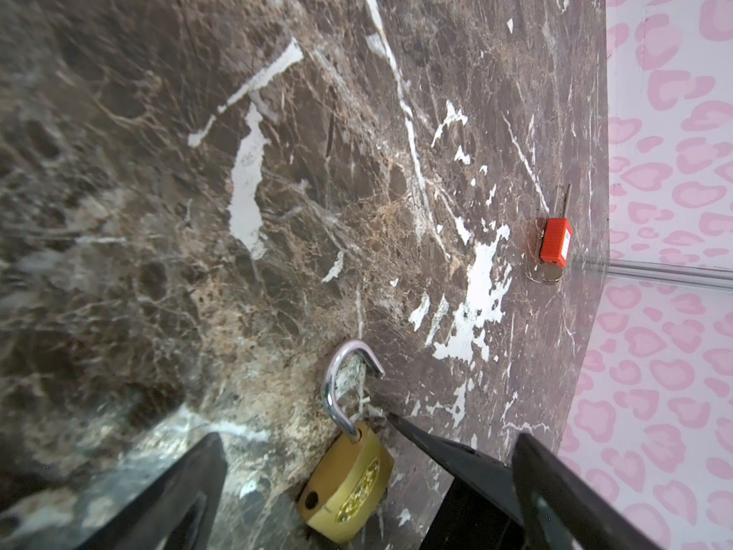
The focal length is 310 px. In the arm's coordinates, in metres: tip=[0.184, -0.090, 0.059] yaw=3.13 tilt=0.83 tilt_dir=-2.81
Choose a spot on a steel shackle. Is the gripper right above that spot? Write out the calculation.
Steel shackle: pixel (350, 346)
Going straight down, the gripper lands at: (271, 384)
Offset right in the picture ≈ 0.043 m
Offset up in the picture ≈ 0.003 m
Picture right, in the arm's axes = (cos(yaw), sin(yaw)) = (cos(3.13), sin(3.13)) = (-1.000, 0.012)
Picture up, in the arm's axes = (-sin(yaw), cos(yaw)) = (-0.012, -1.000)
Move = offset right × picture right + offset up × picture up = 0.043 × (-1.000, 0.012) + 0.003 × (-0.012, -1.000) = (-0.043, -0.002) m
Goal = tip + move = (0.184, -0.090) + (-0.043, -0.002) = (0.141, -0.092) m
Length of the move = √((-0.043)² + (-0.002)²) = 0.043 m
Lined up (within 0.02 m)? 0.043 ≥ 0.02, so no
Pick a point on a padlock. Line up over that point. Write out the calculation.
Padlock: pixel (344, 489)
Going straight down, the gripper lands at: (271, 384)
Offset right in the picture ≈ 0.026 m
Offset up in the picture ≈ -0.056 m
Picture right, in the arm's axes = (cos(yaw), sin(yaw)) = (cos(3.13), sin(3.13)) = (-1.000, 0.012)
Picture up, in the arm's axes = (-sin(yaw), cos(yaw)) = (-0.012, -1.000)
Move = offset right × picture right + offset up × picture up = 0.026 × (-1.000, 0.012) + (-0.056) × (-0.012, -1.000) = (-0.025, 0.056) m
Goal = tip + move = (0.184, -0.090) + (-0.025, 0.056) = (0.159, -0.034) m
Length of the move = √((-0.025)² + 0.056²) = 0.061 m
Already lined up (within 0.02 m)? 0.061 ≥ 0.02, so no
